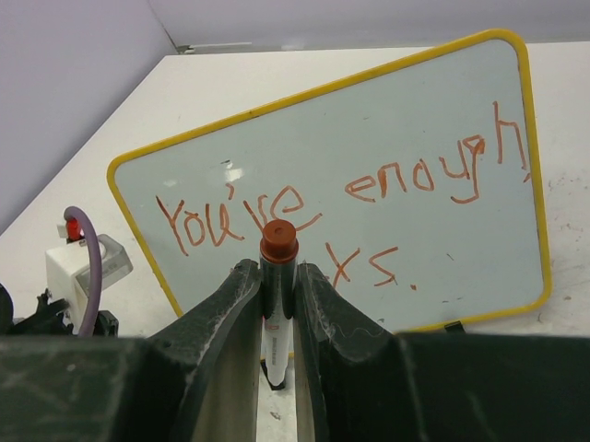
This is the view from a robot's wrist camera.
Estimate the distance from the camera to the white marker at (276, 304). Measure in metres. Answer: The white marker at (276, 304) sits 0.125 metres from the camera.
Let me know the depth of the whiteboard at (340, 129). Measure in metres. Answer: Along the camera's viewing axis, the whiteboard at (340, 129) is 0.271 metres out.
Estimate the camera's range to the point at (164, 93). Measure in metres. Answer: From the lens, the point at (164, 93) is about 0.778 metres away.
Give me the depth of the point at (354, 99). Measure in metres. Answer: From the viewpoint of this photo, the point at (354, 99) is 0.262 metres away.
